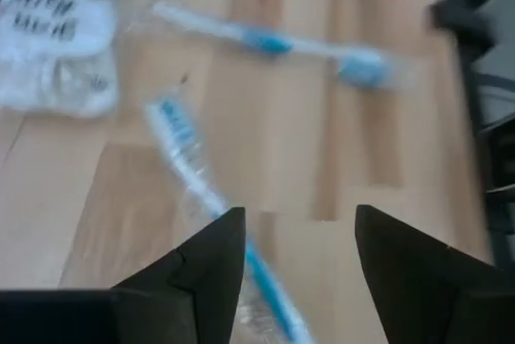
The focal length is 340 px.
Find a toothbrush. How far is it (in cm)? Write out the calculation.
Pixel: (365, 69)
Edges: (155, 15), (392, 74)
Span in the image = sqrt((392 - 155)**2 + (74 - 15)**2) = 244 px
Actual span ~ 16.6 cm
Distance from the camera = focal length * actual span / span in the image = 340 * 16.6 / 244 = 23.1 cm
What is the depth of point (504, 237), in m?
0.204
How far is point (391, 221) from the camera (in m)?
0.090
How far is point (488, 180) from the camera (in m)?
0.211
